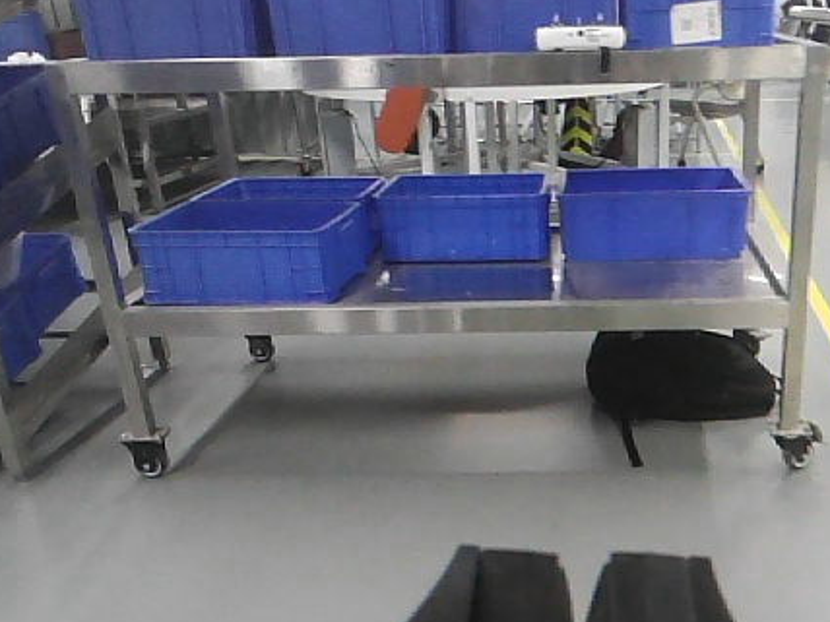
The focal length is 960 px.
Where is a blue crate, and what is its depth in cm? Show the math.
Position in the image: (625, 216)
Edge pixels: (563, 215), (747, 215)
Size in pixels = 747 - 563 = 184 px
Real size: about 45.4 cm
Distance = focal length * real size / size in pixels = 960 * 45.4 / 184 = 236.9 cm
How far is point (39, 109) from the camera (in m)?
2.435
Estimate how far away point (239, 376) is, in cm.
277.7
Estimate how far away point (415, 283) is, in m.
2.237
